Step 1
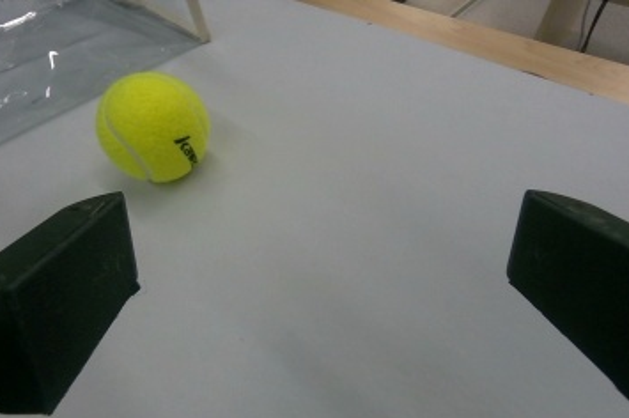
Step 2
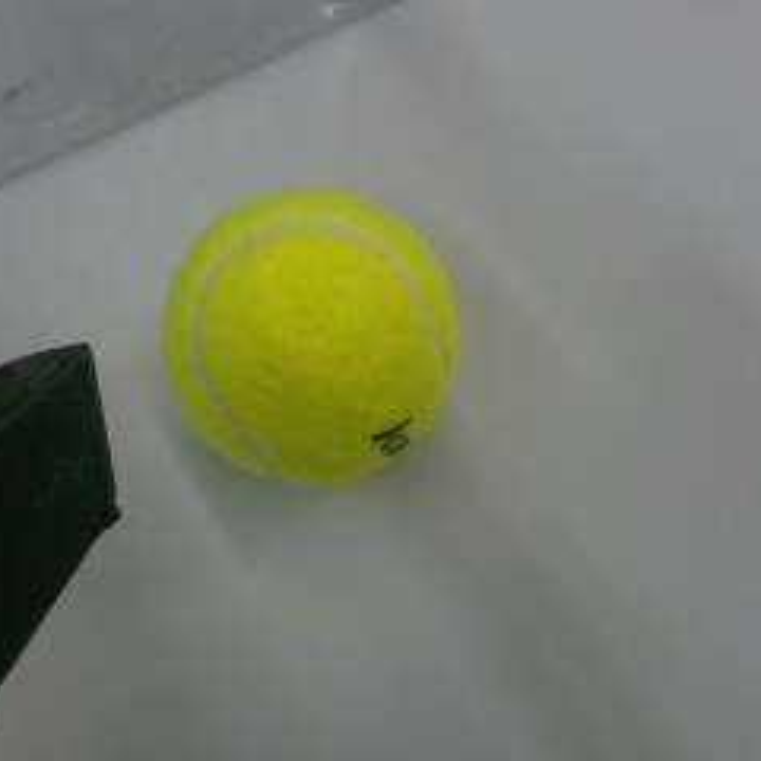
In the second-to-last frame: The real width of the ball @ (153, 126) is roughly 6.4 centimeters.
